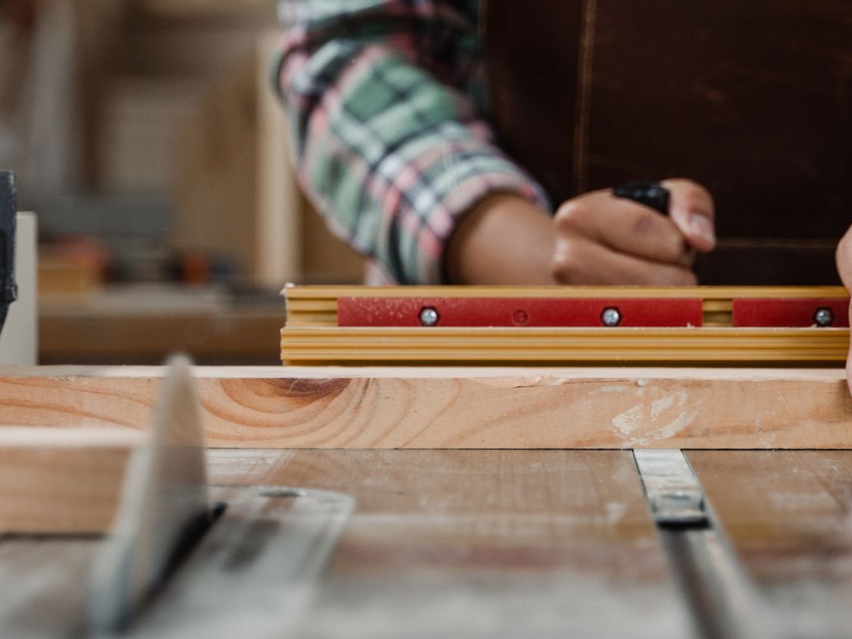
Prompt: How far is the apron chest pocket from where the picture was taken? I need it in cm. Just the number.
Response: 115.2

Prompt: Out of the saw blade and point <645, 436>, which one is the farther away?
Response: point <645, 436>

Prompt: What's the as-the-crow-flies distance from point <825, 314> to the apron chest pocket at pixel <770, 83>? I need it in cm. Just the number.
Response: 35.0

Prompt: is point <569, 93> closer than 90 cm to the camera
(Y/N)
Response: N

